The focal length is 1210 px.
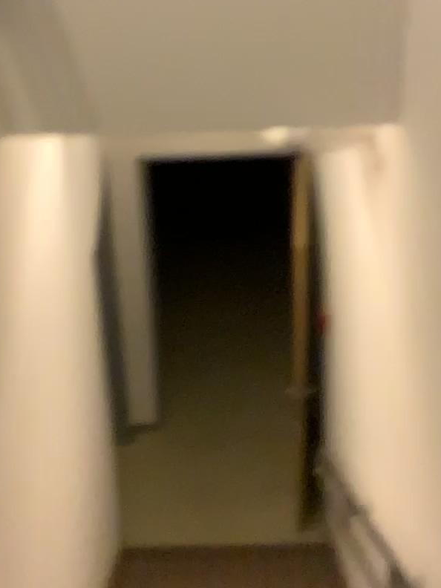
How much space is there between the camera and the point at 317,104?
138 inches

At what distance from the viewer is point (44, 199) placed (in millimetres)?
4675

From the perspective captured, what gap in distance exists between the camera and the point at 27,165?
4.26 meters

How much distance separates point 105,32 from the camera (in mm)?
3386

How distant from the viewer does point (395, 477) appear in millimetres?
3707

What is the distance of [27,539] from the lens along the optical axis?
3.93 metres

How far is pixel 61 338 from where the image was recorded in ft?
16.1

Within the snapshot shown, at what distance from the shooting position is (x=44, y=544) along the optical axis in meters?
4.22
